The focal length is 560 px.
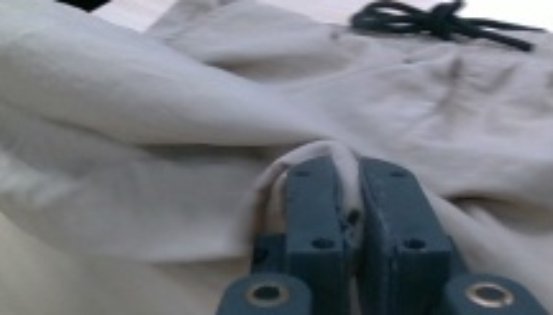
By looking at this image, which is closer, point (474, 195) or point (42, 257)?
point (474, 195)

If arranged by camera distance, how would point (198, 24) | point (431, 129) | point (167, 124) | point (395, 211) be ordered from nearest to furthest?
point (395, 211), point (167, 124), point (431, 129), point (198, 24)

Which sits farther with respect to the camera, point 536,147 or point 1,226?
point 1,226

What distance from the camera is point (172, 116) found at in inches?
7.08

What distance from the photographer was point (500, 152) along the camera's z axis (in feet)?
0.747

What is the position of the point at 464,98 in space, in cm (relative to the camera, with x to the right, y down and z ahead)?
(9.9, -3.1, 28.8)

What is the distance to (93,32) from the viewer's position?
206 millimetres

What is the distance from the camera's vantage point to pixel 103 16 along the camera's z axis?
0.546 m

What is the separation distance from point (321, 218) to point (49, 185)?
14.1 cm

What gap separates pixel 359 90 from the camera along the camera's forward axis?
283 mm

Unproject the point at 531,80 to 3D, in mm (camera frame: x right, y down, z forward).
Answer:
(135, -41, 290)

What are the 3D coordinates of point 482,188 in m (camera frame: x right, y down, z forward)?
(0.080, 0.012, 0.213)

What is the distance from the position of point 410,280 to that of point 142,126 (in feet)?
0.420

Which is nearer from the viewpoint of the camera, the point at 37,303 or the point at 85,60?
the point at 85,60

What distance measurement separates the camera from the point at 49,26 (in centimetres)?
20.1

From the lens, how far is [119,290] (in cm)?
27.4

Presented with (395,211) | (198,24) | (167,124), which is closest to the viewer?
(395,211)

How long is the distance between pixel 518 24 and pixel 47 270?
0.318m

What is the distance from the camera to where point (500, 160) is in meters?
0.221

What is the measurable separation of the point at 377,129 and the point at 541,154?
7.1cm

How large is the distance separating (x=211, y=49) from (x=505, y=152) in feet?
0.607

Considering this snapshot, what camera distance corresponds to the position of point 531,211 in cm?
21.3

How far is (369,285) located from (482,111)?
218mm
